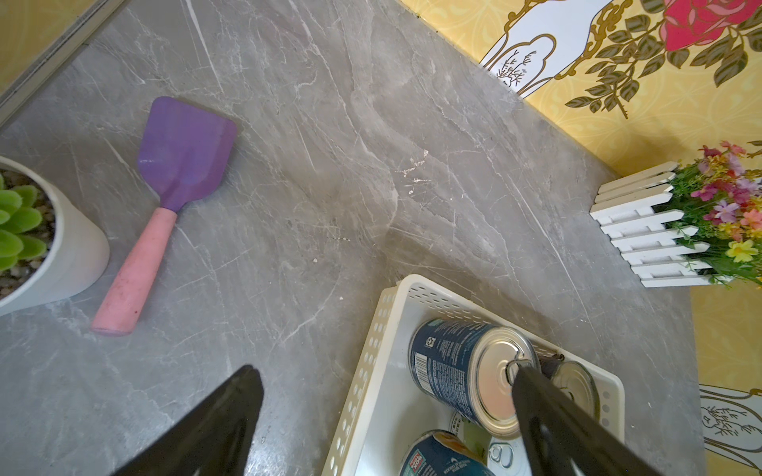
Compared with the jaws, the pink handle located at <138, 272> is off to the left.
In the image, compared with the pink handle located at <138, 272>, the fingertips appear lower.
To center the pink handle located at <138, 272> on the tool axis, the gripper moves 0.201 m left and 0.040 m down.
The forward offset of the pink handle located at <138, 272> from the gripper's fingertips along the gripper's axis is 0.118 m.
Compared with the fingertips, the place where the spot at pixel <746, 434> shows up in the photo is lower.
